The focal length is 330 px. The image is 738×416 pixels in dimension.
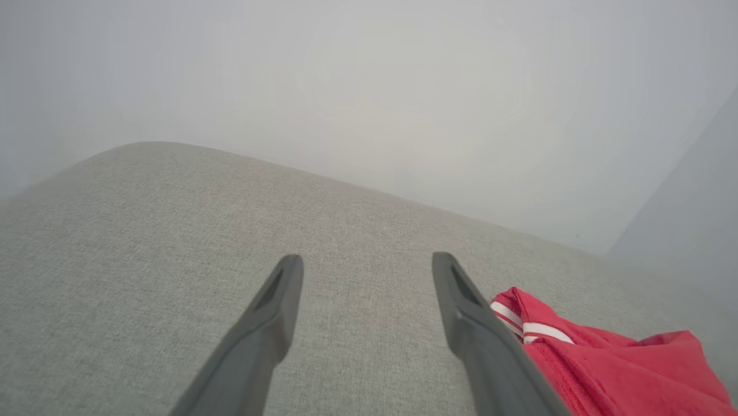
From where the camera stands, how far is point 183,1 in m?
0.532

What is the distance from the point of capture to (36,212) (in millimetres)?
270

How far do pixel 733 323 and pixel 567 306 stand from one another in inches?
9.69

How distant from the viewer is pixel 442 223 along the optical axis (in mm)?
369

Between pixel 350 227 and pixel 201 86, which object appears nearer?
pixel 350 227

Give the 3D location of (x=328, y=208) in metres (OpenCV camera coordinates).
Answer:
(-0.043, 0.001, 0.347)

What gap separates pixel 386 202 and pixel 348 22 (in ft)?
1.156

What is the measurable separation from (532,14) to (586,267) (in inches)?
17.05

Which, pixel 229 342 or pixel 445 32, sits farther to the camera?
pixel 445 32

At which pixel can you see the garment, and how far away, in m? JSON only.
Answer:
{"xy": [612, 390], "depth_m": 0.186}

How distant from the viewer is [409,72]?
59.0 centimetres

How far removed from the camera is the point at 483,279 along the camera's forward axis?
302mm

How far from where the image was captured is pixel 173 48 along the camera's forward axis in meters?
0.570

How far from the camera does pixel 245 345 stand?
71mm

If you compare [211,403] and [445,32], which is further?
[445,32]

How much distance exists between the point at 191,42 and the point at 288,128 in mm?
219

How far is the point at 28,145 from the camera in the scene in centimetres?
66.1

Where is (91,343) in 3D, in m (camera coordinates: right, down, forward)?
(-0.164, 0.080, 0.187)
